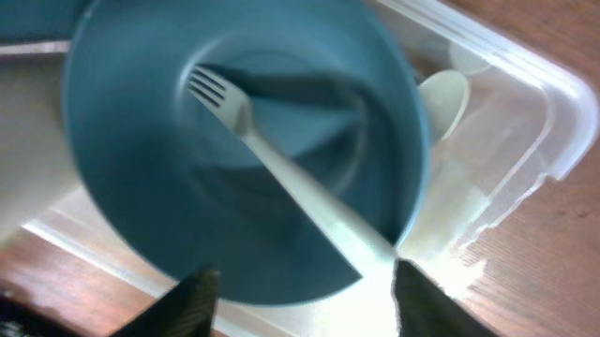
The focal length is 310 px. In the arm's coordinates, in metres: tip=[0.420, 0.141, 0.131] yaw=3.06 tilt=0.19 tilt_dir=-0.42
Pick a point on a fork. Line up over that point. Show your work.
Fork: at (292, 170)
Where the gripper would land: (319, 197)
Error right in the picture ≈ -0.016 m
Error up in the picture ≈ 0.009 m
Picture right, in the arm's axes = (cos(yaw), sin(yaw)) = (cos(3.06), sin(3.06)) = (-0.997, 0.082)
Picture up, in the arm's axes = (-sin(yaw), cos(yaw)) = (-0.082, -0.997)
Move = error right · picture right + error up · picture up = -0.016 · (-0.997, 0.082) + 0.009 · (-0.082, -0.997) = (0.015, -0.010) m
Target = tip + move = (0.420, 0.141) + (0.015, -0.010) = (0.435, 0.131) m
Distance to move = √(0.015² + (-0.010)²) = 0.018 m
Lined up before moving (within 0.02 m)? 0.018 < 0.02, so yes
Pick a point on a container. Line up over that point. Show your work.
Container: at (534, 111)
Where the gripper would land: (319, 197)
Error right in the picture ≈ 0.125 m
Error up in the picture ≈ 0.034 m
Picture right, in the arm's axes = (cos(yaw), sin(yaw)) = (cos(3.06), sin(3.06)) = (-0.997, 0.082)
Picture up, in the arm's axes = (-sin(yaw), cos(yaw)) = (-0.082, -0.997)
Move = error right · picture right + error up · picture up = 0.125 · (-0.997, 0.082) + 0.034 · (-0.082, -0.997) = (-0.127, -0.024) m
Target = tip + move = (0.420, 0.141) + (-0.127, -0.024) = (0.293, 0.117) m
Distance to move = √((-0.127)² + (-0.024)²) = 0.129 m
Lined up before moving (within 0.02 m)? 0.129 ≥ 0.02, so no
